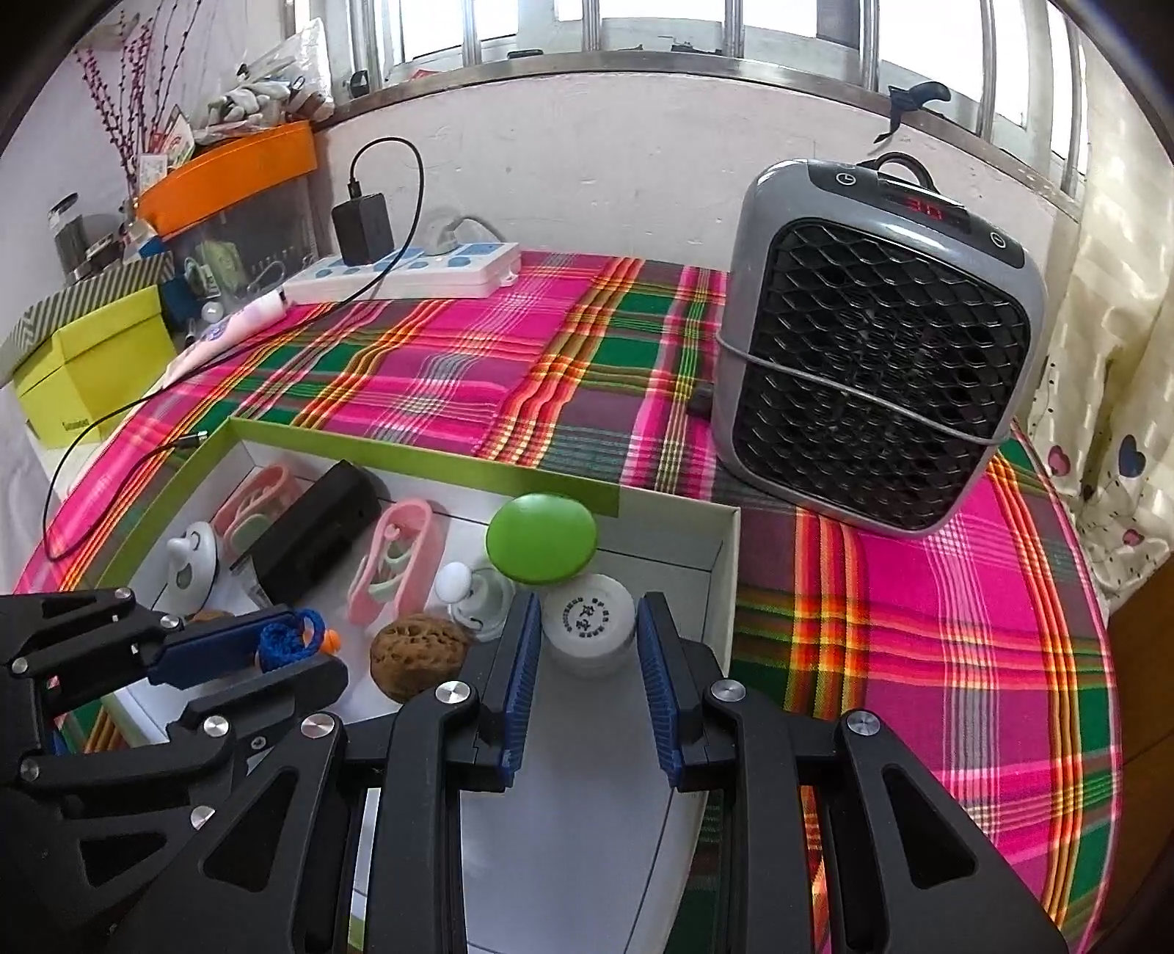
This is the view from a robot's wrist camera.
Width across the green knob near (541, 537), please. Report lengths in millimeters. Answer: about 33 millimeters
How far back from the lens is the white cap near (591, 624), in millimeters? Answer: about 119 millimeters
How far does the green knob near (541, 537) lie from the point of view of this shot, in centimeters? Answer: about 13.0 centimeters
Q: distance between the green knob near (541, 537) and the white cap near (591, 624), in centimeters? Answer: about 2.9 centimeters
